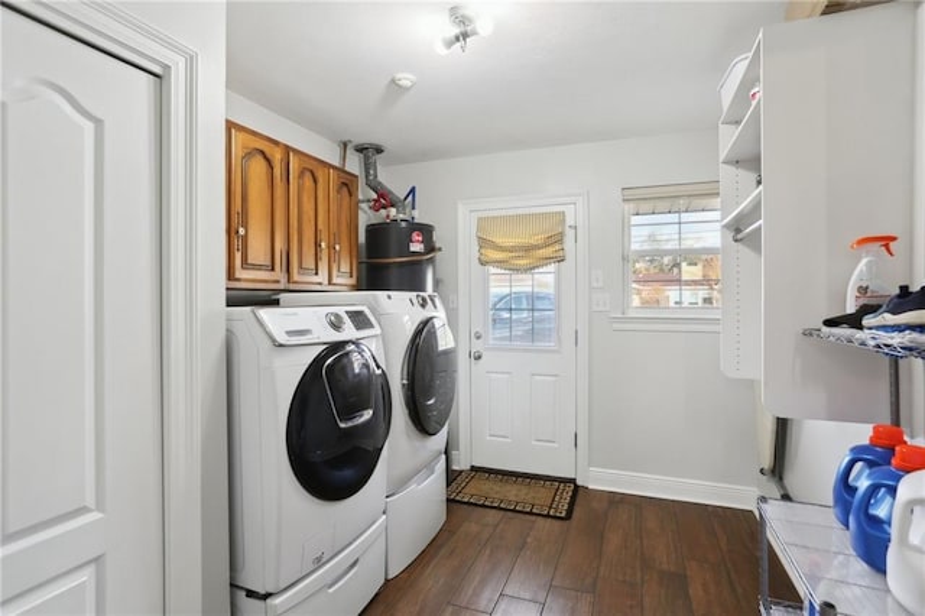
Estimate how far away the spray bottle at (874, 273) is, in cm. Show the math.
Endpoints: (873, 234), (870, 303)
Real size: about 16.0 cm
Apparent size = sqrt((873 - 870)^2 + (303 - 234)^2) = 69 px
Focal length: about 430 px
Distance from the camera = focal length * real size / apparent size = 430 * 16.0 / 69 = 99.7 cm
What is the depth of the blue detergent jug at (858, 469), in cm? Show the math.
Endpoints: (897, 426), (835, 517)
Real size: about 25.8 cm
Apparent size = sqrt((897 - 835)^2 + (517 - 426)^2) = 110 px
Distance from the camera = focal length * real size / apparent size = 430 * 25.8 / 110 = 100.9 cm
